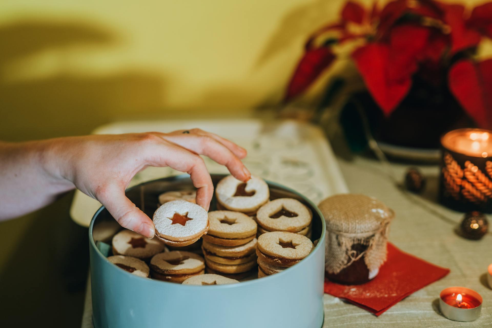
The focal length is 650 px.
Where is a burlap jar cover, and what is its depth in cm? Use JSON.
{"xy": [355, 231], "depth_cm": 59.8}
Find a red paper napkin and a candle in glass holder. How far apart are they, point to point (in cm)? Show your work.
Red paper napkin: at (389, 282), depth ≈ 62.8 cm
Candle in glass holder: at (460, 304), depth ≈ 59.4 cm
Offset in the image plane ≈ 5.9 cm
Depth offset = 62.8 - 59.4 = 3.4 cm
Total distance = √(offset in the image plane² + depth offset²) = √(5.9² + 3.4²) = 6.8 cm
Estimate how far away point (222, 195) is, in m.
0.63
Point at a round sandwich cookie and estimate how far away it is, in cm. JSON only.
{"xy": [283, 248], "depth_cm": 54.4}
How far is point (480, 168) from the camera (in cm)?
71.0
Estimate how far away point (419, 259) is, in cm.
66.5
